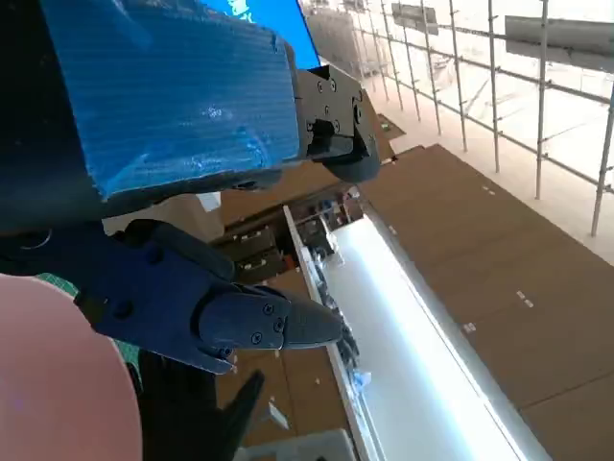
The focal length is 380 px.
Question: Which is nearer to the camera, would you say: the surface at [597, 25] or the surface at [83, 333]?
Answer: surface at [83, 333]

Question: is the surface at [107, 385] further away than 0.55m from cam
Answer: no

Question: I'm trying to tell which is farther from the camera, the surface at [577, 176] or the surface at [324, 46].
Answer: surface at [324, 46]

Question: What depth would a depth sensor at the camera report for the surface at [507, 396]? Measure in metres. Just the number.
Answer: 1.63

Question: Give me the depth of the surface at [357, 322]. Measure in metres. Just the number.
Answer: 2.58

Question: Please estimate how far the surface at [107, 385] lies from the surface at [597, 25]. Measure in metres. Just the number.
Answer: 3.25

